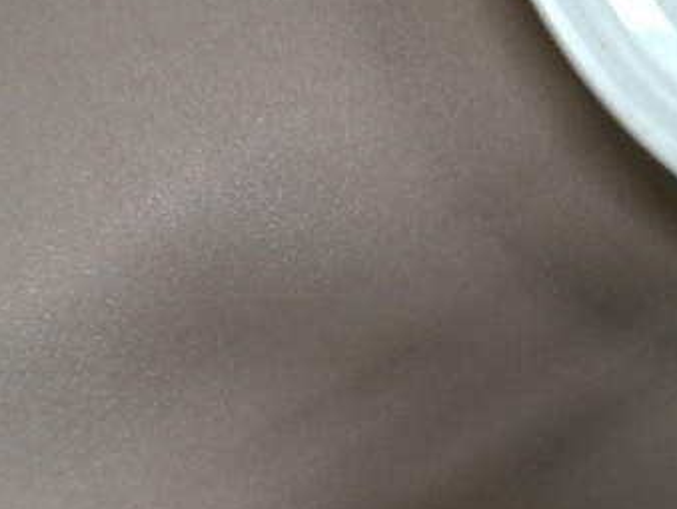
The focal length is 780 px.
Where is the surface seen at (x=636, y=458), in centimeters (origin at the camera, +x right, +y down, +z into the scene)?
(5.9, 4.1, 15.4)

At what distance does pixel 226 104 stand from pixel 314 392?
0.059 meters

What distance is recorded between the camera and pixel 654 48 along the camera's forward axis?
14.6cm

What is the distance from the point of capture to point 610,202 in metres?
0.157

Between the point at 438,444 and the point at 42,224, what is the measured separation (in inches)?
3.51

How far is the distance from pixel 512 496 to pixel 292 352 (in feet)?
0.171

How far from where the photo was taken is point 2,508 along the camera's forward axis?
146 mm

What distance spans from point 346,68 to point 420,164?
0.077 feet

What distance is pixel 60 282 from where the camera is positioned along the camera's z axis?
0.149m

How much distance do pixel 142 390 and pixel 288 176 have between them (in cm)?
5.1

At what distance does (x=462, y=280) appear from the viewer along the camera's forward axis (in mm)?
154

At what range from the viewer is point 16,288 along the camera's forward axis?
148 millimetres

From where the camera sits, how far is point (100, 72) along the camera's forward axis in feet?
0.498

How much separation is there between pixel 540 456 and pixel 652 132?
6.4 cm

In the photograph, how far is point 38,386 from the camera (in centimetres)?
14.8

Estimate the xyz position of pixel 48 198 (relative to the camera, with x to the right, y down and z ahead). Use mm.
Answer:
(-57, -11, 150)

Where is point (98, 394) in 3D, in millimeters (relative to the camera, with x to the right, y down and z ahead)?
(-47, 28, 148)

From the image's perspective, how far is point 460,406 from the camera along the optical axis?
0.501 ft
